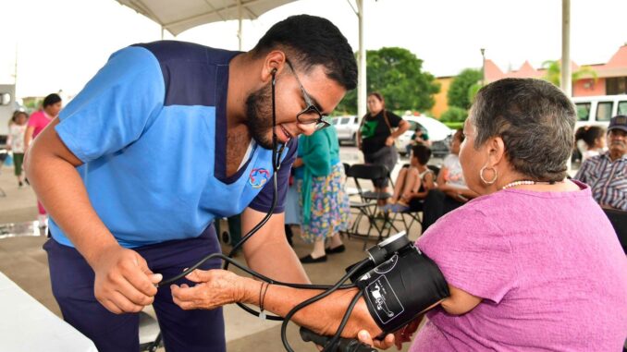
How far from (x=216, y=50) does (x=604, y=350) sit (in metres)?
1.08

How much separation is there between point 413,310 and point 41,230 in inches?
230

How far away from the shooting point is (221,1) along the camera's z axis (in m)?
12.3

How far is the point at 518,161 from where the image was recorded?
1.12m

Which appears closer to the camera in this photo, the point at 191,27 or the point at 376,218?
the point at 376,218

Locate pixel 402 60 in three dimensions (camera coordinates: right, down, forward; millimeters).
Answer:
(5947, -7703, 35875)

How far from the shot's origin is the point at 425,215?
455cm

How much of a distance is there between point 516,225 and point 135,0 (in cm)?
1471

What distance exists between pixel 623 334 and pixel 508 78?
594 mm

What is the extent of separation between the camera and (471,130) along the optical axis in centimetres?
118

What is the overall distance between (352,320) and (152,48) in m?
0.73

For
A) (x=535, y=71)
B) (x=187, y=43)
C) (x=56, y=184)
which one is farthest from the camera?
(x=535, y=71)

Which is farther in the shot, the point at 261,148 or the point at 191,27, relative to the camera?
the point at 191,27

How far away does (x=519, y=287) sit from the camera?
101 centimetres

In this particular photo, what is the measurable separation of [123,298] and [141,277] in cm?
6

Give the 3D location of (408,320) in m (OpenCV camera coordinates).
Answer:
(0.18, 0.28, 1.05)

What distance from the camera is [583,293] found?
103cm

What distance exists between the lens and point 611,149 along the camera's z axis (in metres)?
3.71

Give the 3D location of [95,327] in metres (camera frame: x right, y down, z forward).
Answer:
(-0.55, 0.38, 1.35)

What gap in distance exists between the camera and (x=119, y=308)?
947 millimetres

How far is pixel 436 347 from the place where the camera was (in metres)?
1.23

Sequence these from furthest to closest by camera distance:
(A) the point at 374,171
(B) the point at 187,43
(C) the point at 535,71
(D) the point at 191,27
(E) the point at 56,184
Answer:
1. (C) the point at 535,71
2. (D) the point at 191,27
3. (A) the point at 374,171
4. (B) the point at 187,43
5. (E) the point at 56,184

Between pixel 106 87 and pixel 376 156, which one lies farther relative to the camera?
pixel 376 156
